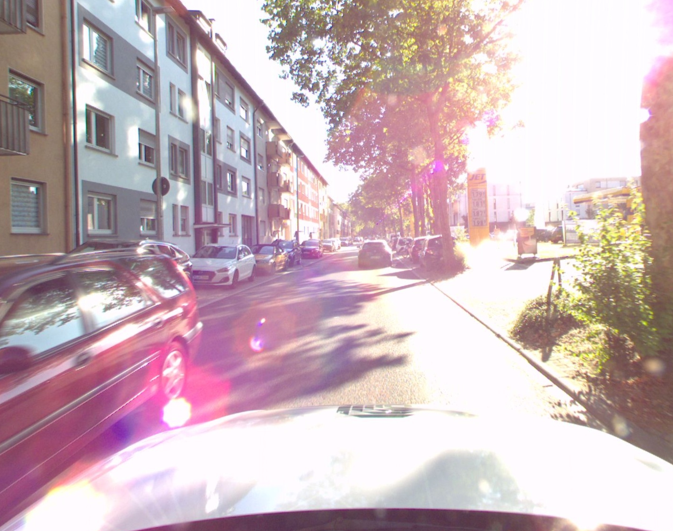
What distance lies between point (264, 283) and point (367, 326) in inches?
382

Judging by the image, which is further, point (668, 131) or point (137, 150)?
point (137, 150)

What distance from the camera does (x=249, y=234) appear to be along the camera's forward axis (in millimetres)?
35877

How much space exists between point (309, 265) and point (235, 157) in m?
9.23

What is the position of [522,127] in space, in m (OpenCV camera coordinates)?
(7.83, -5.70, 18.22)

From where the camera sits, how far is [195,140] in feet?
77.9

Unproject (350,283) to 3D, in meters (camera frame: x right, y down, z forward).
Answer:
(0.51, 0.56, 15.21)

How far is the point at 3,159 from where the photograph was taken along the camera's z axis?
39.2 ft

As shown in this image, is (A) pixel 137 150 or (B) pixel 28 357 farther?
(A) pixel 137 150

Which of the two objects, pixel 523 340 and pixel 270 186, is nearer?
pixel 523 340

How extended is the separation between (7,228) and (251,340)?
8789mm

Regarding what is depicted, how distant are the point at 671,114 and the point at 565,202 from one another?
1716 millimetres

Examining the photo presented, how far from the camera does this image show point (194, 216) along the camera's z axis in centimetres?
2395

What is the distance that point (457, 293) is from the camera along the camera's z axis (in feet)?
38.5

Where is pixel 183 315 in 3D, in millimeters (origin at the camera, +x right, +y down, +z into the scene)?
(-1443, 454, 4541)

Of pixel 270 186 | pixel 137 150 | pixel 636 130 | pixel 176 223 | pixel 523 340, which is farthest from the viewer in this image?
pixel 270 186

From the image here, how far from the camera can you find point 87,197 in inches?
607

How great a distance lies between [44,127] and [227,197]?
52.1 feet

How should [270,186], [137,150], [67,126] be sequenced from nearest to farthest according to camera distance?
[67,126], [137,150], [270,186]

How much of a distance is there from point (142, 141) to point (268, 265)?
7.21 meters

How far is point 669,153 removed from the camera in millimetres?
4257

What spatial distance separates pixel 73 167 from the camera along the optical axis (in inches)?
575

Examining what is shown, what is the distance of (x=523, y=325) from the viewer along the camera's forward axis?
6.88 metres
